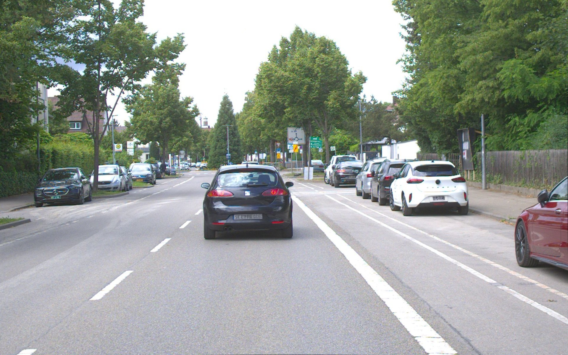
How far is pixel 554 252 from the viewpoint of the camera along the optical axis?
570 inches

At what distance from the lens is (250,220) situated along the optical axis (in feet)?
60.8

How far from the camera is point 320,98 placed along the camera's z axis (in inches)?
2568

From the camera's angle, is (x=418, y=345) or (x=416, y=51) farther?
(x=416, y=51)

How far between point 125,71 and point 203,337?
43.0m

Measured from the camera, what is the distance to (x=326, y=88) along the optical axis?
65.3 m

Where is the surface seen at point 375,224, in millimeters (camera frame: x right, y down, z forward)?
(2220, 1190, 24117)

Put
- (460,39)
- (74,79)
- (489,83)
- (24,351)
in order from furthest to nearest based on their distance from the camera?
(74,79) > (460,39) > (489,83) > (24,351)

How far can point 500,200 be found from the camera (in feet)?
104

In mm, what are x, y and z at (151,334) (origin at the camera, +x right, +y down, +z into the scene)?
(-1182, 1437, 9144)

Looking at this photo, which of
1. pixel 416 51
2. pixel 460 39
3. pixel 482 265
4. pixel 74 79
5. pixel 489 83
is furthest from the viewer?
pixel 416 51

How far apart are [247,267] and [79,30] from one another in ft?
119

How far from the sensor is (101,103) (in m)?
52.3

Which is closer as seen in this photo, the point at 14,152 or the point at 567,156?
the point at 567,156

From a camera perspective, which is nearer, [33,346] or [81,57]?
[33,346]

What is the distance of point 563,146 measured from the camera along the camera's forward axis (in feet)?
97.9

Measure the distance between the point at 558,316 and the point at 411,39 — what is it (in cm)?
5212

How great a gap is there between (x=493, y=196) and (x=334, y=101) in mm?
33482

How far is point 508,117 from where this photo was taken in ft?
118

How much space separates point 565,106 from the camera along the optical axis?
107 ft

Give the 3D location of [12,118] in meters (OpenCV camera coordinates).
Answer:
(-13.06, -2.69, 49.18)

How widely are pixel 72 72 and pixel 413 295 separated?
37597mm

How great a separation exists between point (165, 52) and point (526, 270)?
120 feet
